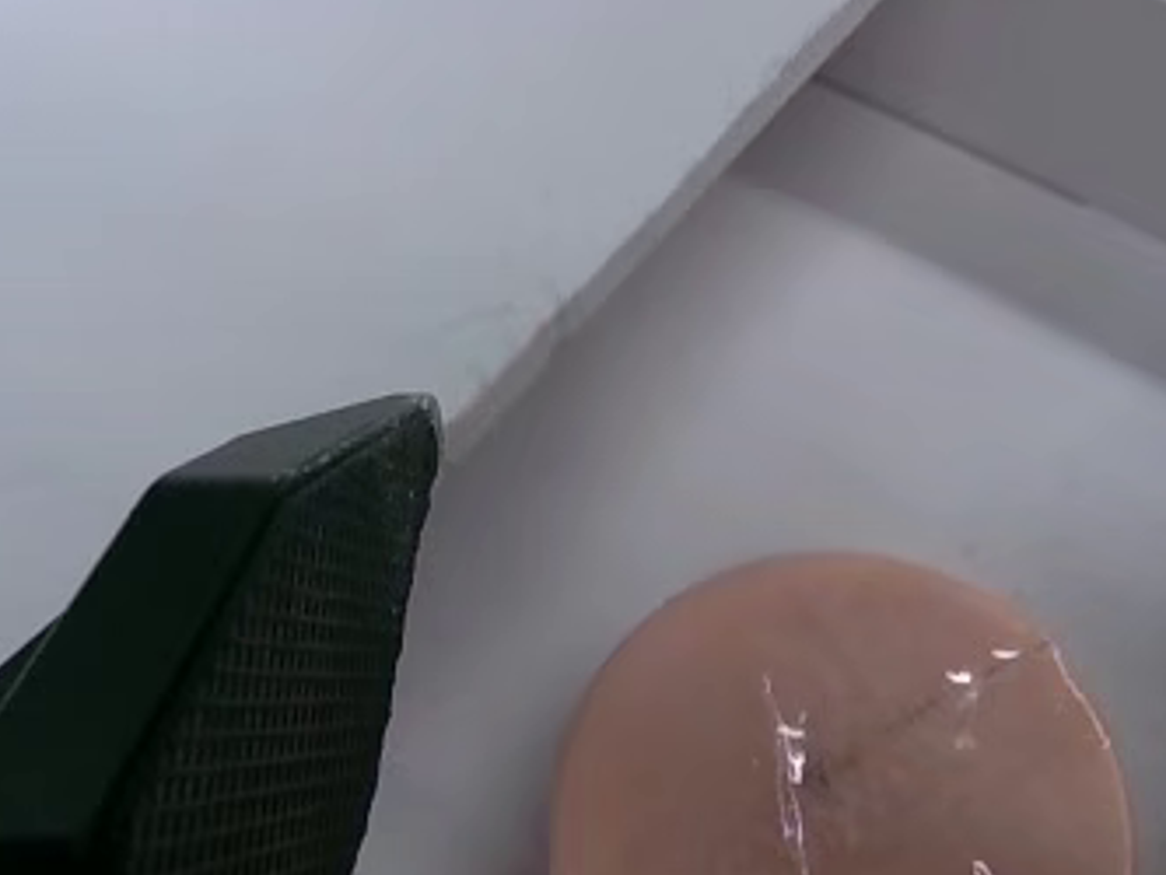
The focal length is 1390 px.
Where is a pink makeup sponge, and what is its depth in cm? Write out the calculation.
Pixel: (845, 827)
Edges: (551, 847), (1132, 847)
Size in pixels = 1132 - 551 = 581 px
True size ≈ 5.1 cm
Distance from the camera = focal length × true size / size in pixels = 1390 × 5.1 / 581 = 12.2 cm
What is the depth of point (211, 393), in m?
0.113
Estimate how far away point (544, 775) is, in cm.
13.6
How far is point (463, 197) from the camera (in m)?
0.129
